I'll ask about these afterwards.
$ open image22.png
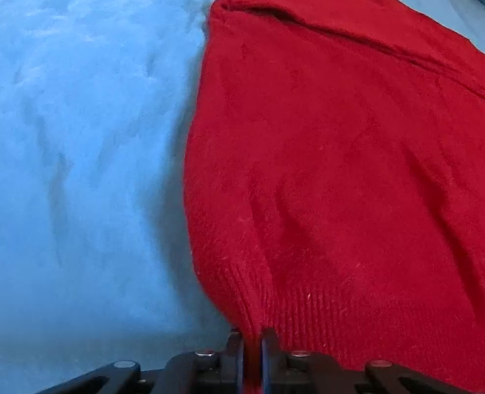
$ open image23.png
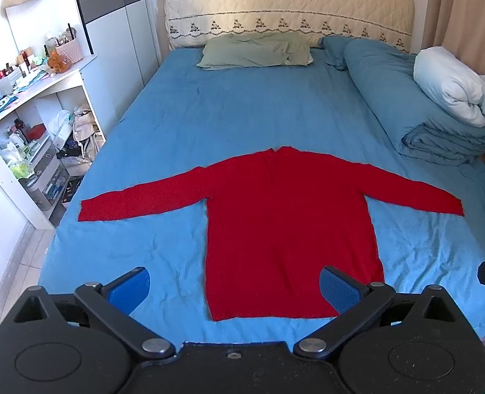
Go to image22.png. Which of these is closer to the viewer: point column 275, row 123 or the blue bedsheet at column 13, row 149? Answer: the blue bedsheet at column 13, row 149
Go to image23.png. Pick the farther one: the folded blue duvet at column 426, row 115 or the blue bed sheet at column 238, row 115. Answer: the blue bed sheet
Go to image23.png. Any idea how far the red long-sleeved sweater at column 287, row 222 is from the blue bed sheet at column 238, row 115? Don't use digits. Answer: twenty-one inches
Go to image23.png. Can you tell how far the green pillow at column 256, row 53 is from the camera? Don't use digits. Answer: fifty-four inches
